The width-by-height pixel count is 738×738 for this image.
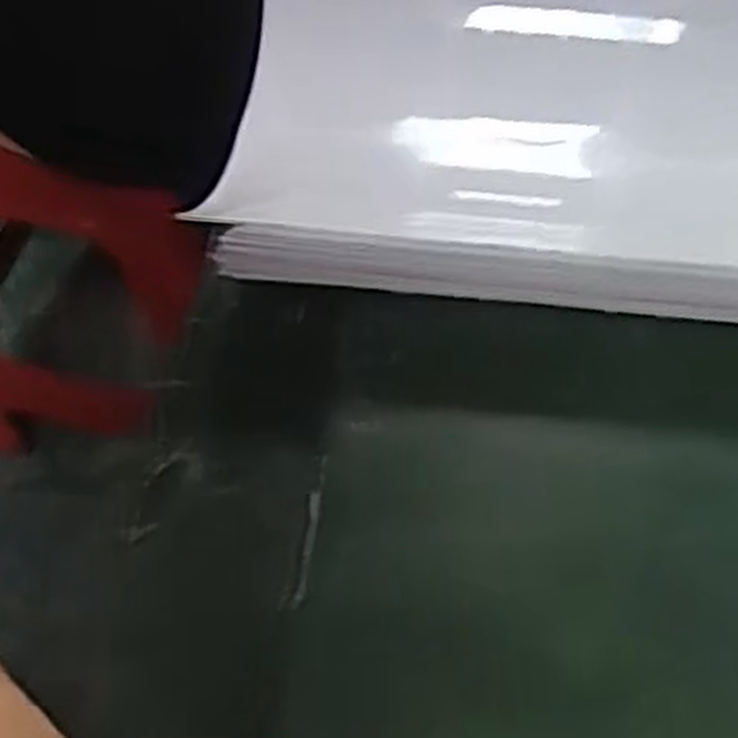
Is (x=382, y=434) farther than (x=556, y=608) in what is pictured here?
Yes

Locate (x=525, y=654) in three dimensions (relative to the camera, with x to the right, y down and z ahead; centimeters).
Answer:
(4.3, 7.7, 27.7)

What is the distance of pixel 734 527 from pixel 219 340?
182 mm

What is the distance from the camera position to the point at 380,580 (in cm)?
29.5

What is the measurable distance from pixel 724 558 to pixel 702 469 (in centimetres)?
2.8

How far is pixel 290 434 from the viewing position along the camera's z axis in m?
0.334

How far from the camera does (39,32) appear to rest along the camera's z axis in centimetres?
78.7

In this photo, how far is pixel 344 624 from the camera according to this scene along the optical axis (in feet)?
0.949

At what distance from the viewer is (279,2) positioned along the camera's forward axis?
0.386 meters

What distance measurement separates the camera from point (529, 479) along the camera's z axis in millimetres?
304

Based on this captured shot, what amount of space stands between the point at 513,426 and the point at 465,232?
61 millimetres

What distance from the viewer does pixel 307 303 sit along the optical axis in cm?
36.0

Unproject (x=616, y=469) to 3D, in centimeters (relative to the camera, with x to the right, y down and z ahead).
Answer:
(7.4, 3.0, 30.0)

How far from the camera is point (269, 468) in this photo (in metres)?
0.330

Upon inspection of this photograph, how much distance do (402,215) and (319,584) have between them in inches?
4.30

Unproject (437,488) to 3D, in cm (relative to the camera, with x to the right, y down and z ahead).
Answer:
(2.1, 3.6, 30.9)

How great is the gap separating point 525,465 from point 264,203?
112mm

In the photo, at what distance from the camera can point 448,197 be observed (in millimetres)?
315

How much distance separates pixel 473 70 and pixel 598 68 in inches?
1.62
